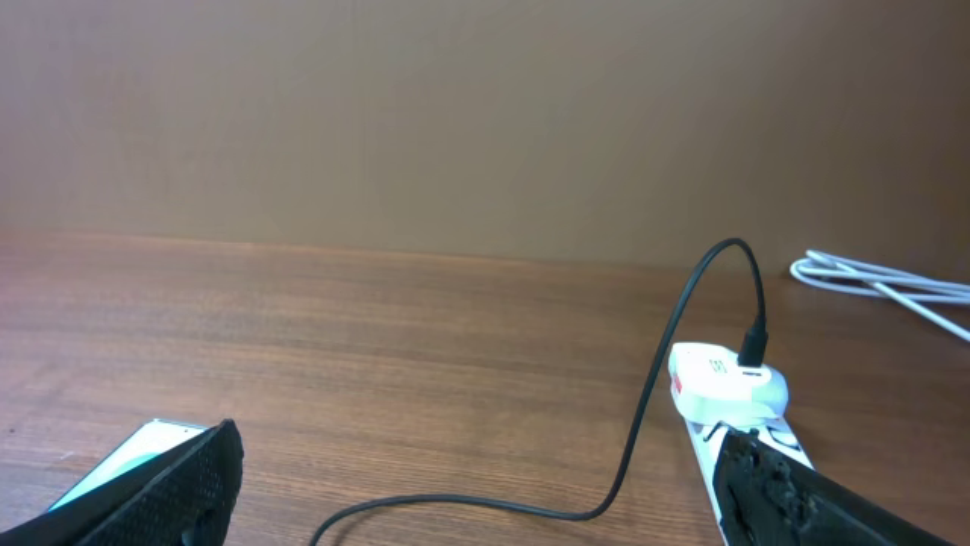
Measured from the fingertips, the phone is 33.8 cm away.
